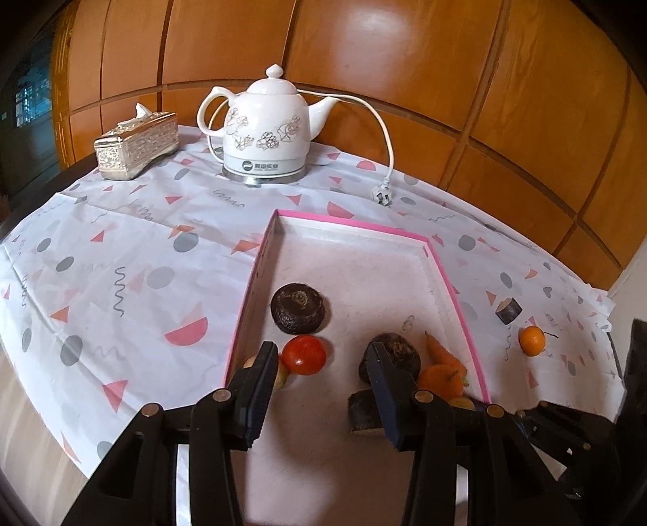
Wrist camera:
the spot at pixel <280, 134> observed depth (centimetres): 31.5
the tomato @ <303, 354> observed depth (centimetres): 15.8
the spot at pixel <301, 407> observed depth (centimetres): 15.3
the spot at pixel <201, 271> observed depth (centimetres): 22.3
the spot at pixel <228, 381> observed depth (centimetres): 13.3
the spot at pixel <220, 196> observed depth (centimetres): 31.4
